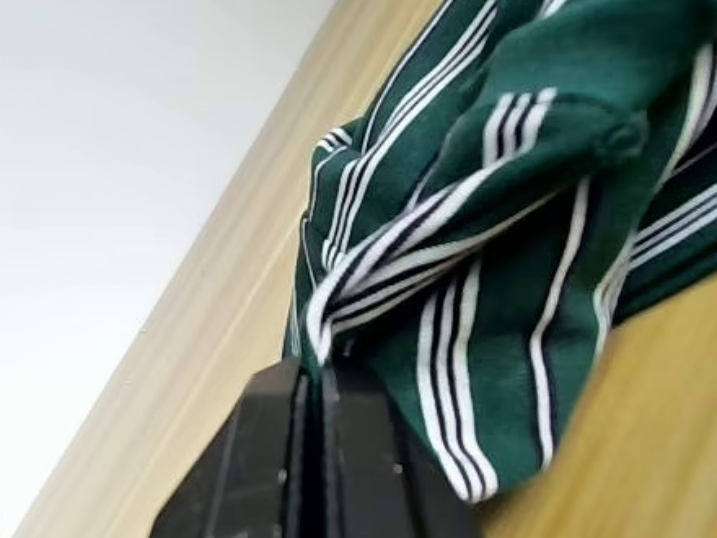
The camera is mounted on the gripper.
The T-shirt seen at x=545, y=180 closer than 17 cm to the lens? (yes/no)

yes

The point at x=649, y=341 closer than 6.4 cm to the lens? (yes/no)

no

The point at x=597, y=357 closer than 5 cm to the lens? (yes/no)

no

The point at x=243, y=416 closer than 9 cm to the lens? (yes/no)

yes

